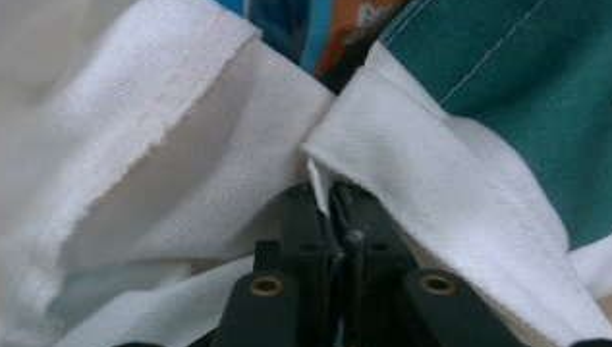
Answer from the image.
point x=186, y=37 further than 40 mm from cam yep
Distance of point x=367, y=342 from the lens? The camera is separated from point x=367, y=342 by 79 mm.
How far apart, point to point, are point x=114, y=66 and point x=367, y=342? Point x=367, y=342 lies at a distance from point x=114, y=66 of about 81 mm.
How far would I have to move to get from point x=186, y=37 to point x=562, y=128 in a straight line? The distance from point x=186, y=37 to point x=562, y=128 is 103 mm.
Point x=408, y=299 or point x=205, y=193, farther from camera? Between point x=205, y=193 and point x=408, y=299, the one that lies farther from the camera is point x=205, y=193.
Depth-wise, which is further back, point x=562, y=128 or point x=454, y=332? Checking point x=562, y=128 against point x=454, y=332, the farther from the camera turns out to be point x=562, y=128.
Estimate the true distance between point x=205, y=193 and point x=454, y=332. Measured in 3D, the distance from point x=205, y=193 to point x=454, y=332 is 70 mm.
